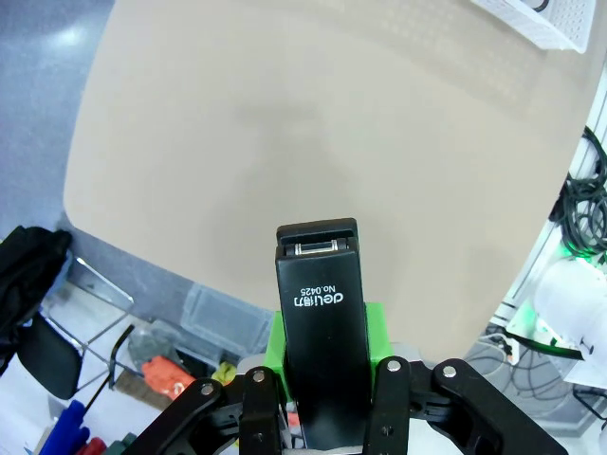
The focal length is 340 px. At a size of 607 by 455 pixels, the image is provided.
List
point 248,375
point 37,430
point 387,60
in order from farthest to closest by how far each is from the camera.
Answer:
point 37,430
point 387,60
point 248,375

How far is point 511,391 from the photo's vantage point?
58.20 inches

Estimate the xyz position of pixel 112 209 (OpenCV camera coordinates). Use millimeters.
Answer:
(-241, -29, 386)

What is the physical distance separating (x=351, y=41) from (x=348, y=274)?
296mm

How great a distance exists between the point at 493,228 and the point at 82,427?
1579 millimetres

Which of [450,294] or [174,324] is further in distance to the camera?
[174,324]

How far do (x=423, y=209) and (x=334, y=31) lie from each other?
217 millimetres

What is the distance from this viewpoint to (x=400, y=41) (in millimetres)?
314

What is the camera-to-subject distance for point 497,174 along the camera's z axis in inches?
13.99

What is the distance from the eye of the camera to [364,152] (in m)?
0.355

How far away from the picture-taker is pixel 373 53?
0.320 meters

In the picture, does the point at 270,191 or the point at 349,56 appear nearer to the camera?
the point at 349,56

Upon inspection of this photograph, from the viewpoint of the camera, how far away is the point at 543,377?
4.768 ft

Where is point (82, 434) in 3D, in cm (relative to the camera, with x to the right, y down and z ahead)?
(-90.5, 82.3, 101.7)

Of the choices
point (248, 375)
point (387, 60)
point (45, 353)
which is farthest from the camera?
point (45, 353)

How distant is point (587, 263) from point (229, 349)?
143.0 centimetres

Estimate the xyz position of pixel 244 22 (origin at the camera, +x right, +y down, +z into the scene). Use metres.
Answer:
(-0.063, -0.222, 0.312)

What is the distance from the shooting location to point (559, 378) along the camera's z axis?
4.792ft

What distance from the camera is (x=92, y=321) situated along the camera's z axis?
5.262ft

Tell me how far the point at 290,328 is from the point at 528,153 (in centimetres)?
38.0

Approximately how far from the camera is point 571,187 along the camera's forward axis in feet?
1.549

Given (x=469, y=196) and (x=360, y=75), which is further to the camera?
(x=469, y=196)

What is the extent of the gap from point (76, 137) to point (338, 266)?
406 mm
